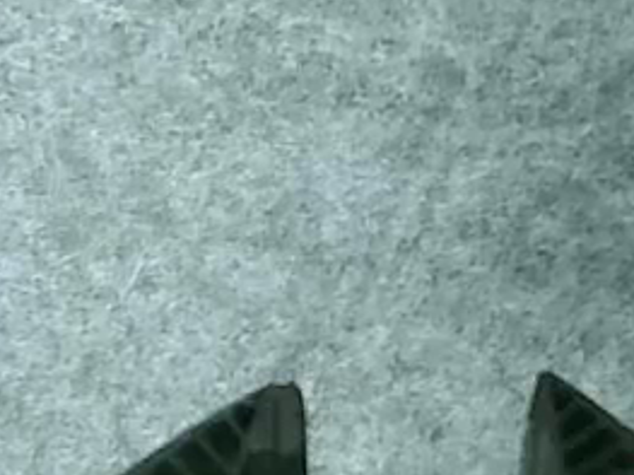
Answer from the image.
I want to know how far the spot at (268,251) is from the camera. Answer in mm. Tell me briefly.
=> The spot at (268,251) sits about 182 mm away.
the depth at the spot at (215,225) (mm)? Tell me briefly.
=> Roughly 182 mm.
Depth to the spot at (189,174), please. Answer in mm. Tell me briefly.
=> Its depth is about 181 mm.
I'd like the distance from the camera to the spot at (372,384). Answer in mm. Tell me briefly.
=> Its depth is about 185 mm.
